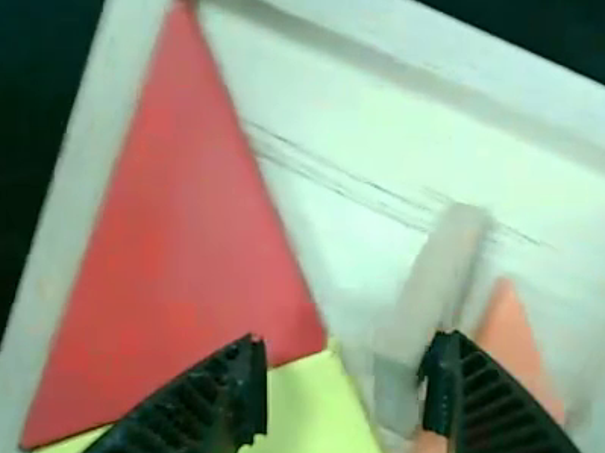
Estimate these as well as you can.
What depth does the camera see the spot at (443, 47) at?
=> 0.125 m
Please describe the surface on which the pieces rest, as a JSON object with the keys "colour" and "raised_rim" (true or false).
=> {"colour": "white", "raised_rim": true}
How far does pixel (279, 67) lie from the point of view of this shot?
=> 0.129 m
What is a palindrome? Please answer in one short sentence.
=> A palindrome is a word or phrase that reads the same forwards and backwards.
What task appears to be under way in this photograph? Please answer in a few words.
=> Arranging flat shapes in a tray
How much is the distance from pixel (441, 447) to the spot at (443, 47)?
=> 0.078 m
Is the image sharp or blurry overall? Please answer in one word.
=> Blurry
